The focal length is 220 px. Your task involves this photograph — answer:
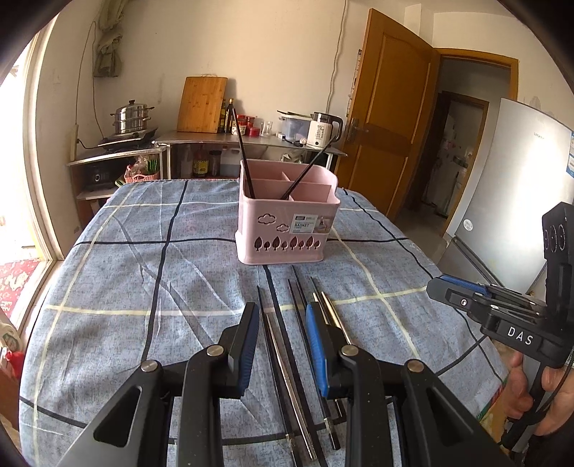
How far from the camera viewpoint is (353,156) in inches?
56.96

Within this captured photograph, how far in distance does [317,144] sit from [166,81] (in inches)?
47.96

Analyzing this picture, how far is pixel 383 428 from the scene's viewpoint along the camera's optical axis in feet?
0.136

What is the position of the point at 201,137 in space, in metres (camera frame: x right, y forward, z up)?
(-0.515, 1.170, 0.707)

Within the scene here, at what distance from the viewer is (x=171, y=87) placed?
43.81 inches

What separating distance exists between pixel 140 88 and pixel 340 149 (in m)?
1.578

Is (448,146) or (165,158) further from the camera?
(448,146)

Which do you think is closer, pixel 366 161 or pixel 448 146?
pixel 366 161

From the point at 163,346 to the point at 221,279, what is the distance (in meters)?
0.128

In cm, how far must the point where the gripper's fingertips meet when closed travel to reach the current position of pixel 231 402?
12.8

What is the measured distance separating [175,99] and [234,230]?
4.902 feet

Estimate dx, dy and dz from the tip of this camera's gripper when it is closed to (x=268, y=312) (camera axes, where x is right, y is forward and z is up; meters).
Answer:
(-0.020, 0.144, -0.043)

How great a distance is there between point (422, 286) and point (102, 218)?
685 mm

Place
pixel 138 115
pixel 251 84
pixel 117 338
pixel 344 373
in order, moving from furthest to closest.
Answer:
pixel 251 84 > pixel 138 115 > pixel 117 338 > pixel 344 373

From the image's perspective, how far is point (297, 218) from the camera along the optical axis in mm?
318

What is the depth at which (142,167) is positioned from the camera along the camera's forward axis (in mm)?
1064

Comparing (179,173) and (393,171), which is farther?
(393,171)

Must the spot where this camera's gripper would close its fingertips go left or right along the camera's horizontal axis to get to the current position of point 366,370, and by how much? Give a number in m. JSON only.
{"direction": "right", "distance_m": 0.029}

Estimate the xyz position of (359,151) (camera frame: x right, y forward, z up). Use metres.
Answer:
(0.545, 1.425, 0.731)

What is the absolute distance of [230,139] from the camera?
117.9 centimetres

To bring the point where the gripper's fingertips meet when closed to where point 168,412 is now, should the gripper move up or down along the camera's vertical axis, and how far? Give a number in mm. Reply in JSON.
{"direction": "down", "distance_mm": 26}

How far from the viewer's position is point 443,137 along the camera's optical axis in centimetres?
238.8

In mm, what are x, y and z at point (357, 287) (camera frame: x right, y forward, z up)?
(117, 337, -57)

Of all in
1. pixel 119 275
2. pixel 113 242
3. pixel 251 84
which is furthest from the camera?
pixel 251 84

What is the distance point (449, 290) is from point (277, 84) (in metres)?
1.740

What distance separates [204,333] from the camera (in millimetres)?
230

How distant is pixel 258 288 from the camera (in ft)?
0.990
